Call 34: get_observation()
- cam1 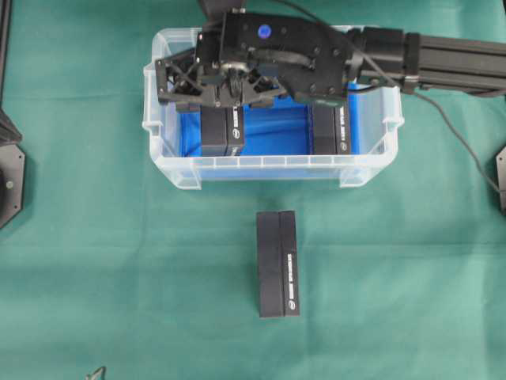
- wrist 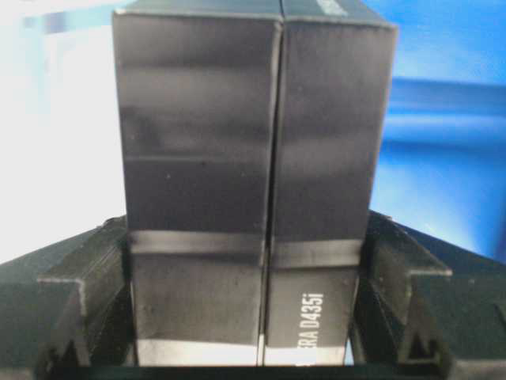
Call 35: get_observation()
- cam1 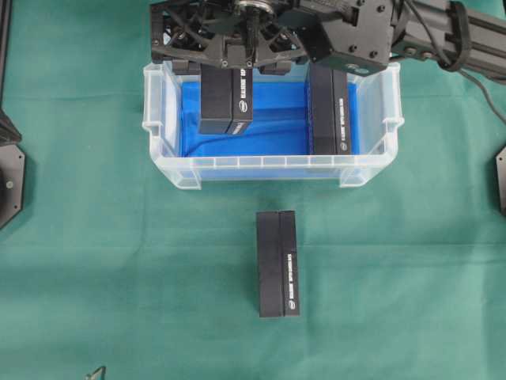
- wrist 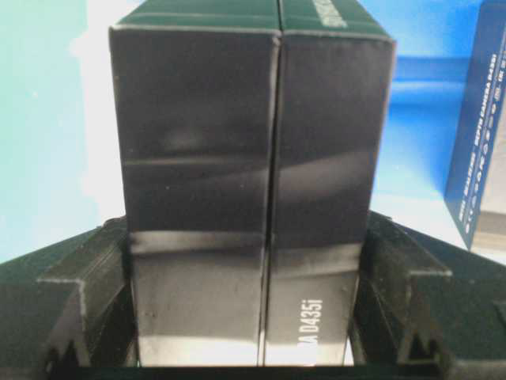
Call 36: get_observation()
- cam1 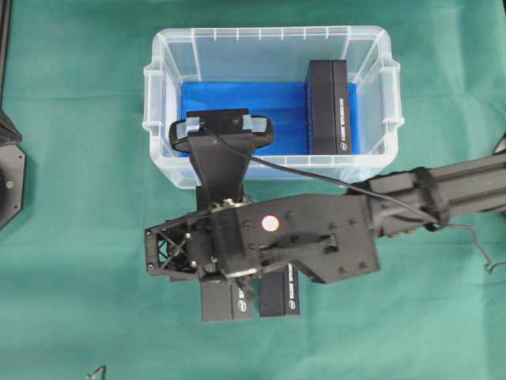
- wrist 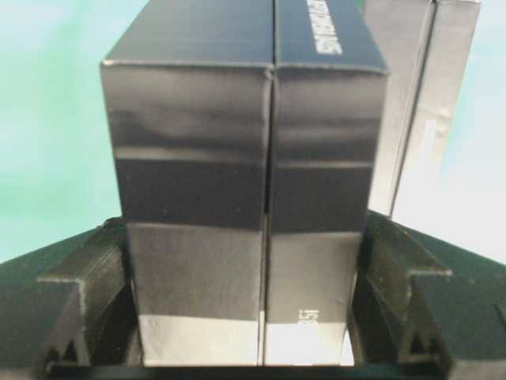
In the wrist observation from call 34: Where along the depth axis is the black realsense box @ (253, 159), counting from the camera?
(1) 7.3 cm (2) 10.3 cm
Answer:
(2)
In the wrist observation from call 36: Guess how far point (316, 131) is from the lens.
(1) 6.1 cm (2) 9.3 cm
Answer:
(2)
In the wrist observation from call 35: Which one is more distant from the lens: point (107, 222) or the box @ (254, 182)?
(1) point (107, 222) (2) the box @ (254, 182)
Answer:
(1)
